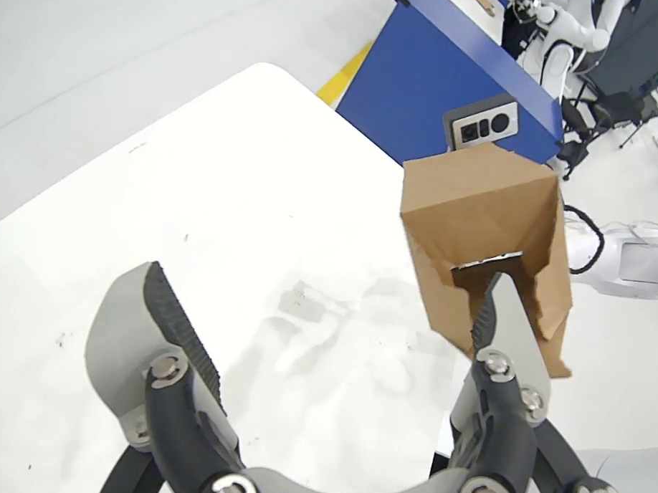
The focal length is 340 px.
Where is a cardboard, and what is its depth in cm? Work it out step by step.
Position in the image: (479, 203)
Edge pixels: (416, 271), (566, 255)
Apparent size = sqrt((566 - 416)^2 + (271 - 255)^2) = 151 px
Physical size: about 7.9 cm
Depth = focal length * physical size / apparent size = 340 * 7.9 / 151 = 17.8 cm
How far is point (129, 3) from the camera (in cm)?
146.3
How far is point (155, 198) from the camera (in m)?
0.437
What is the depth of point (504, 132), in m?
0.324
